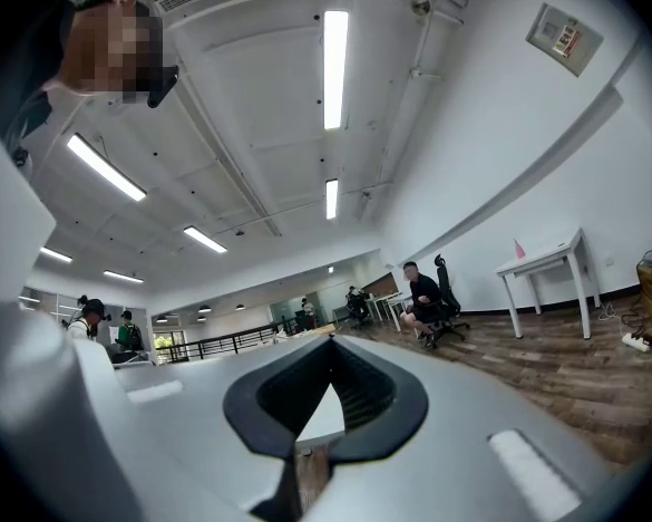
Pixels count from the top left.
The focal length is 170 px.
Q1. Please report the distance between the lens and point <346, 129>. I need it in centimetres. A rough figure will do. Write numbers in words.
A1. Two hundred sixteen centimetres.

Q2. Estimate the camera's range to point <352, 96>. I need it in centimetres. A rough figure will do. Write numbers in words.
A2. One hundred sixty-four centimetres.

Q3. Under 180 centimetres from the camera, point <292, 179>? Answer yes or no.
A3. No.

Q4. Give an estimate of the distance between point <346, 129> and point <191, 238>. I need it in centimetres. A rough figure will do. Write numbers in words.
A4. Four hundred forty-eight centimetres.

Q5. What is the depth value of point <368, 244>, in centimetres? A rough figure will do. Write numbers in words.
A5. Four hundred sixty-eight centimetres.

